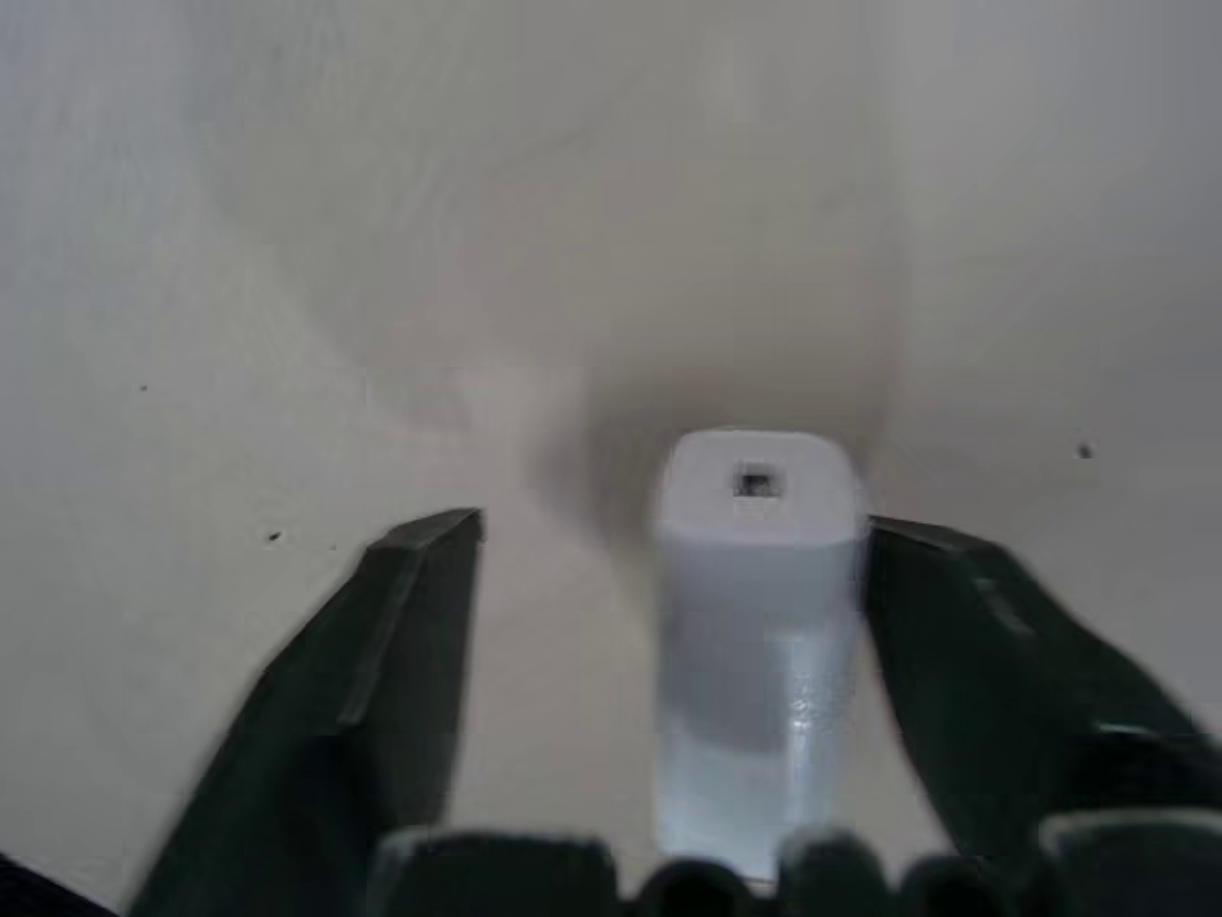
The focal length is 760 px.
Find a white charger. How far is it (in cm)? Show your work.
Location: (760, 524)
Edge pixels: (661, 654), (852, 654)
Size in the image = 852 - 661 = 191 px
True size ≈ 2.3 cm
Depth = focal length · true size / size in the image = 760 · 2.3 / 191 = 9.2 cm
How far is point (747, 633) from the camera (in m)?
0.089
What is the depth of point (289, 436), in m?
0.126
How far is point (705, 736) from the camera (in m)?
0.095
